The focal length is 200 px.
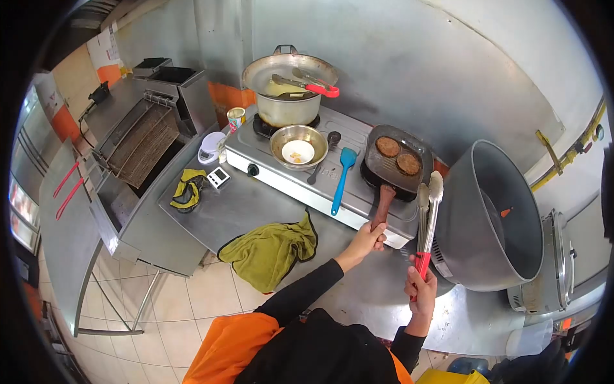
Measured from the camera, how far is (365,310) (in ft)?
1.652

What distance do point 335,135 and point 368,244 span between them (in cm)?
38.8

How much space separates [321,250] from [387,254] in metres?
0.226

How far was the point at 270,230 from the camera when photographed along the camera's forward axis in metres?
0.592

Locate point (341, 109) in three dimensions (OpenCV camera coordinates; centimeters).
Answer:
(15.1, -36.5, 82.0)

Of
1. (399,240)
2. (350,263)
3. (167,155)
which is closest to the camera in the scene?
(350,263)

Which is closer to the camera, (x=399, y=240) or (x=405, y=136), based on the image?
(x=399, y=240)

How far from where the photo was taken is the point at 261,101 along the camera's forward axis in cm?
55.9

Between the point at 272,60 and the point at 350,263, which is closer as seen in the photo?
the point at 350,263

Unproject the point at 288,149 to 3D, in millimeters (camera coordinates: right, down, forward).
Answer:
(-59, -135, 622)

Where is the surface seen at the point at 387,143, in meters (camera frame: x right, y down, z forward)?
(0.268, -0.164, 0.613)

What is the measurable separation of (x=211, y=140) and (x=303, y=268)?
59.7 centimetres

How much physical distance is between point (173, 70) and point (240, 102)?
17.23 inches

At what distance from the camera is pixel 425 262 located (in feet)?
1.138

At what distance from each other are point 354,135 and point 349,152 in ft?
0.282

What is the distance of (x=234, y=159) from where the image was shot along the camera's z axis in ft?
2.195

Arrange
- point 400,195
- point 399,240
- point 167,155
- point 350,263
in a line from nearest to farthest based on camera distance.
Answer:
1. point 350,263
2. point 399,240
3. point 400,195
4. point 167,155

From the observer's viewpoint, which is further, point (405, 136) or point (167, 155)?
point (167, 155)

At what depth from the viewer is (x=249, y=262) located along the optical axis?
0.545m

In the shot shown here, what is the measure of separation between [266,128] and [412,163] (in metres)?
0.518

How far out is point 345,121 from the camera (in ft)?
2.395

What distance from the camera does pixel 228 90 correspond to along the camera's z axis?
903 millimetres

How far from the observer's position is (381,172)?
0.563 metres
